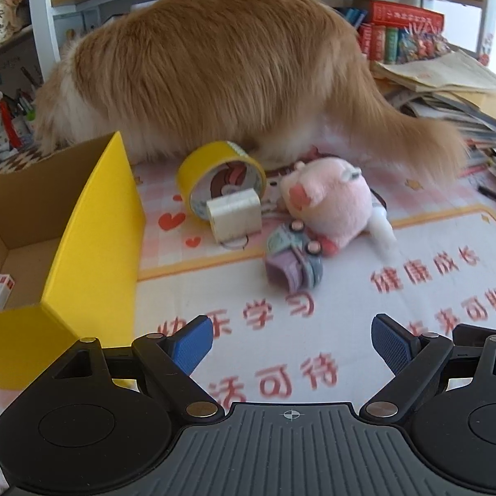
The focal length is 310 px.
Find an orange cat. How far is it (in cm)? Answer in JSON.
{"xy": [218, 68], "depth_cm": 29.0}
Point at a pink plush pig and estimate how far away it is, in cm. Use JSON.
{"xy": [329, 199], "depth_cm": 25.8}
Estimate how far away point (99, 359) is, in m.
0.074
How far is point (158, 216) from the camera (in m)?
0.341
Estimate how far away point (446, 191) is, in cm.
38.9
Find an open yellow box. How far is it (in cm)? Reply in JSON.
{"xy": [86, 224], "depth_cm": 18.0}
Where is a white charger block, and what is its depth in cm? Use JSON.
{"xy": [235, 214], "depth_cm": 29.1}
